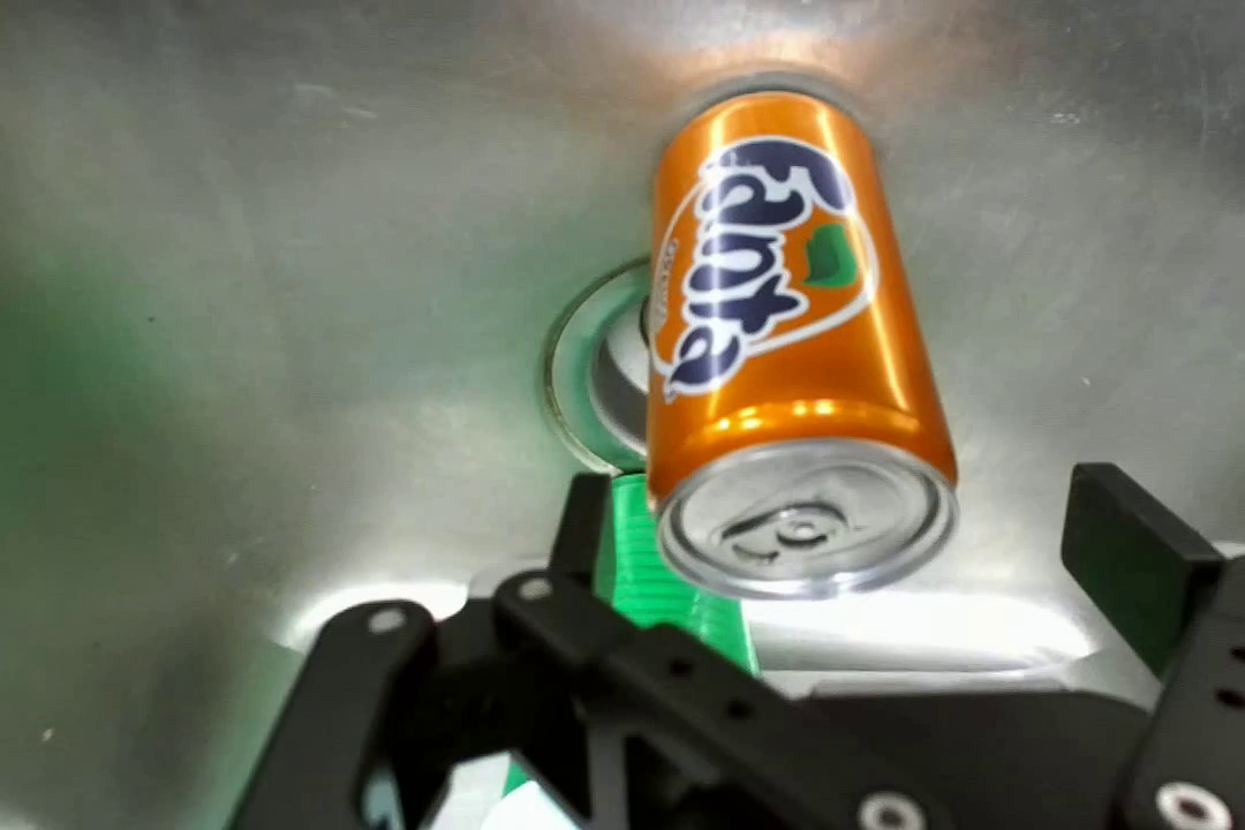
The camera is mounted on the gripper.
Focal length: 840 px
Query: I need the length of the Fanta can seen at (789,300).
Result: 11.4 centimeters
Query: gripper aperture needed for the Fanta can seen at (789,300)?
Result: 5.2 centimeters
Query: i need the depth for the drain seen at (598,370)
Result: 28.1 centimeters
